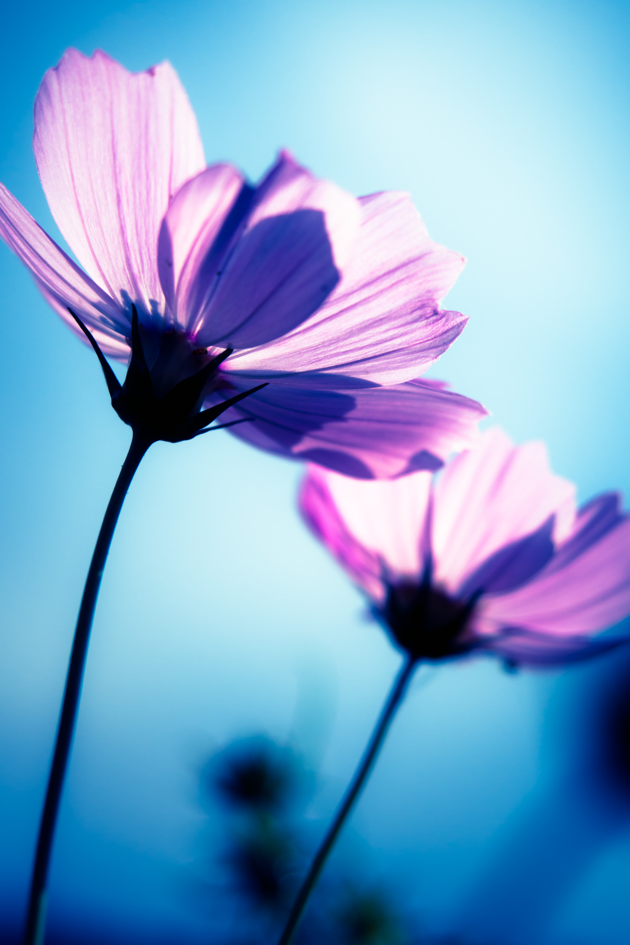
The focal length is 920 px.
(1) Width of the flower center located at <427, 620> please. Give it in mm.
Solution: 11mm wide.
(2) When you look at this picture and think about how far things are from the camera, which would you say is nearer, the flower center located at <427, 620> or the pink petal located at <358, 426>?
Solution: Pretty sure it's the pink petal.
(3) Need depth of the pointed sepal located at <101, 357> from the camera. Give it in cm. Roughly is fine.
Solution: 10cm, roughly.
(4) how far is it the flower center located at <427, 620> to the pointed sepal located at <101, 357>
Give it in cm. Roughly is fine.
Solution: It comes to 7cm.
